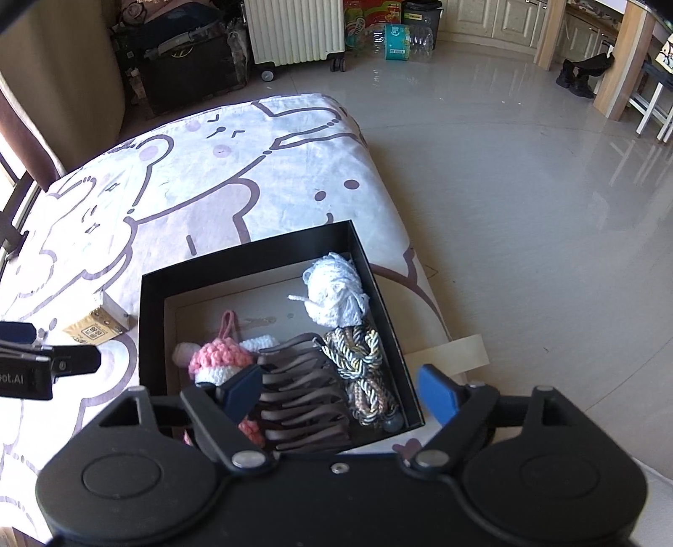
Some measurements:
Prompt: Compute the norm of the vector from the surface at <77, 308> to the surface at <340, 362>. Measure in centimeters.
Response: About 28.6 centimeters apart.

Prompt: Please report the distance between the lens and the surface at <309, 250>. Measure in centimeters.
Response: Roughly 28.5 centimeters from the viewpoint.

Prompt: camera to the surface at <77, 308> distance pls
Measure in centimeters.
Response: Estimated at 24.7 centimeters.

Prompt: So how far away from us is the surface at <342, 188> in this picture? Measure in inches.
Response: About 15.2 inches from the camera.

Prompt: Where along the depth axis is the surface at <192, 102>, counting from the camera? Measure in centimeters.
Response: The surface at <192, 102> sits about 92.0 centimeters away.

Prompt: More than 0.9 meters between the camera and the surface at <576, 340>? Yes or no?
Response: No.

